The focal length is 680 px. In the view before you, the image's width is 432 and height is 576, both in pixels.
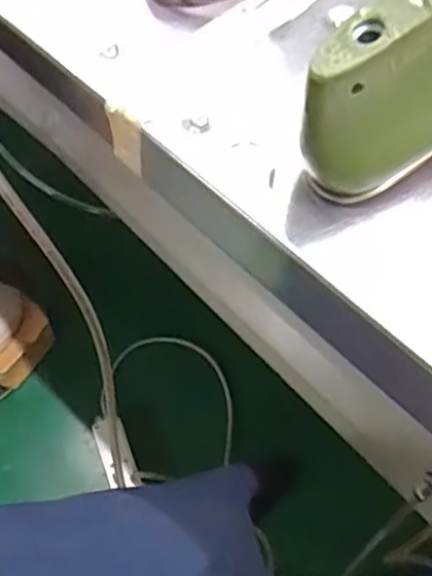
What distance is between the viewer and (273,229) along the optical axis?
0.389 m

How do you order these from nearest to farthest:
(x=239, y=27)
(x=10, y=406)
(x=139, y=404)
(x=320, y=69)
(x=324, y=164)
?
(x=320, y=69) < (x=324, y=164) < (x=239, y=27) < (x=10, y=406) < (x=139, y=404)

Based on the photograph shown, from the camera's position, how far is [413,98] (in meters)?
0.341

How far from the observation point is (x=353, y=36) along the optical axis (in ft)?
1.065

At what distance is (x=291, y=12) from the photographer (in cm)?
46.1

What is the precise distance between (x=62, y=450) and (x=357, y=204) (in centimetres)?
77.7

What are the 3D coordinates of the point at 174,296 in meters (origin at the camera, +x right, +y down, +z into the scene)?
(-0.075, 0.016, 1.224)

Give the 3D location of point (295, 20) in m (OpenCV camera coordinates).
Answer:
(0.051, -0.172, 0.457)

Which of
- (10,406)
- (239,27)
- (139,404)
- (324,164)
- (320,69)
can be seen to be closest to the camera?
(320,69)

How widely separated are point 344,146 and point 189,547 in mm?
289

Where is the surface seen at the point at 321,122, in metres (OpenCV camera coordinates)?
(0.049, -0.078, 0.331)

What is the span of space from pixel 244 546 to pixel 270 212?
9.83 inches

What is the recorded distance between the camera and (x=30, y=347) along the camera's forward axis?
1.060 metres

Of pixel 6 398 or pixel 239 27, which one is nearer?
pixel 239 27

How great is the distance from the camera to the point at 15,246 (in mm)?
1198

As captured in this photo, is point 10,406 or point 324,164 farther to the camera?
point 10,406

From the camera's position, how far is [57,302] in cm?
135.8

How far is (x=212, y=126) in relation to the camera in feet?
1.337

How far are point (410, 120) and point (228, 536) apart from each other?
30.3 cm

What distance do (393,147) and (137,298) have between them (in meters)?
0.911

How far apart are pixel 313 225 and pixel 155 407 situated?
3.321 ft

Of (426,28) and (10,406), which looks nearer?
(426,28)

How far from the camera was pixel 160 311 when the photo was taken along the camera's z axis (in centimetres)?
124.1
